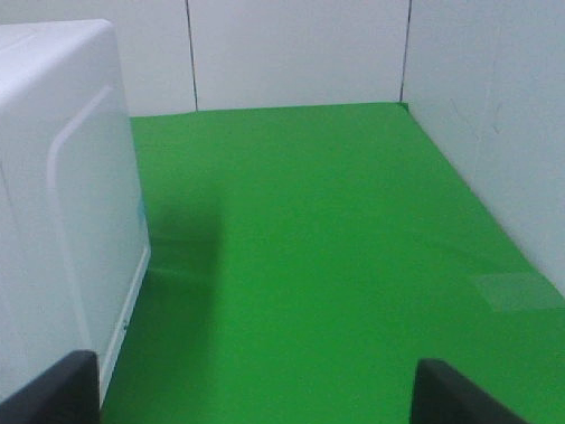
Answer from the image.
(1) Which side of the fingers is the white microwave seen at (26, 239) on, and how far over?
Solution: 117 mm to the left
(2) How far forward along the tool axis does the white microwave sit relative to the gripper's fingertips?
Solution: 171 mm
